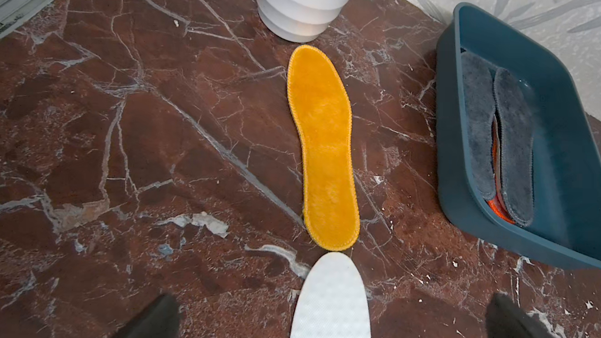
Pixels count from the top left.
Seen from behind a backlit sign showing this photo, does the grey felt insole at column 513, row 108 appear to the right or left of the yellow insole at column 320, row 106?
left
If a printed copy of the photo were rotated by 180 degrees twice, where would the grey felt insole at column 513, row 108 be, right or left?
right
